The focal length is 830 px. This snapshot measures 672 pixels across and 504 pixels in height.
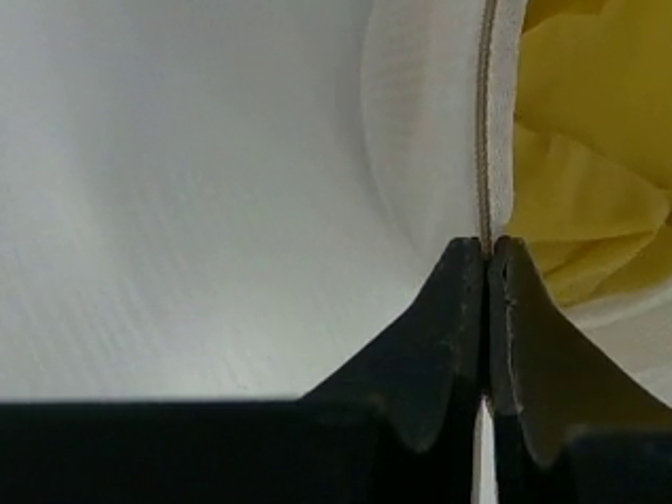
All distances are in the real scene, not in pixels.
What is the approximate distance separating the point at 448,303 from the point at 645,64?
0.582 feet

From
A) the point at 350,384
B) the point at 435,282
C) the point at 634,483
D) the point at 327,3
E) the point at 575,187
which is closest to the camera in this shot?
the point at 634,483

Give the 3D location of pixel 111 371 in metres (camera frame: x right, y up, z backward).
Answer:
(-0.069, -0.037, -0.283)

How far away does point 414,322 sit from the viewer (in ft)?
0.34

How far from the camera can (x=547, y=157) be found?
0.25m

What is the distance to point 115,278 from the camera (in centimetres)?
27.9

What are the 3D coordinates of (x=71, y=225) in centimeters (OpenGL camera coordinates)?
(-8.0, 0.9, -27.3)

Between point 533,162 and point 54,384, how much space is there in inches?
6.44

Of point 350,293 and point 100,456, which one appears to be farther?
point 350,293

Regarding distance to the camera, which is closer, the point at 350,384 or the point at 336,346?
the point at 350,384

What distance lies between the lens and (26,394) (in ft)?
0.92

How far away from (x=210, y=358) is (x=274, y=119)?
0.268 feet

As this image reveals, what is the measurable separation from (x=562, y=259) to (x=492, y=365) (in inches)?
6.17

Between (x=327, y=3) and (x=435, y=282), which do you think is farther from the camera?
(x=327, y=3)

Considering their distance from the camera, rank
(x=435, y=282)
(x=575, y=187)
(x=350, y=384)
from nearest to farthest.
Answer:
(x=350, y=384)
(x=435, y=282)
(x=575, y=187)

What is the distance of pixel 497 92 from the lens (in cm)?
13.4

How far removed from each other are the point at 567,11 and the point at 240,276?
0.14 m

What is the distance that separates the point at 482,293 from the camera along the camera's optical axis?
115mm

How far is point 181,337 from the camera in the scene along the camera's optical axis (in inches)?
11.26

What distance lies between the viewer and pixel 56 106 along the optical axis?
0.27 metres

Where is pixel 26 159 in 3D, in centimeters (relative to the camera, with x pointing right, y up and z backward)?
(-9.2, 2.9, -26.7)

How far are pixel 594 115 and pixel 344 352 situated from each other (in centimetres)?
11.9

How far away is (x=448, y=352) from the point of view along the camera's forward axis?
0.307ft
